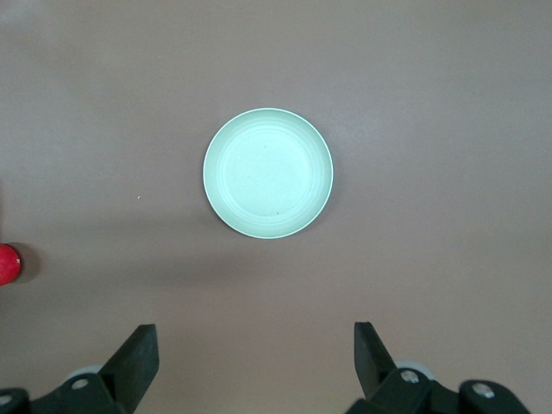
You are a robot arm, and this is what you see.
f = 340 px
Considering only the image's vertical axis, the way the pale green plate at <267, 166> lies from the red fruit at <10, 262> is up.
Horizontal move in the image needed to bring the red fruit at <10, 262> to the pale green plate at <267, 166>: right.
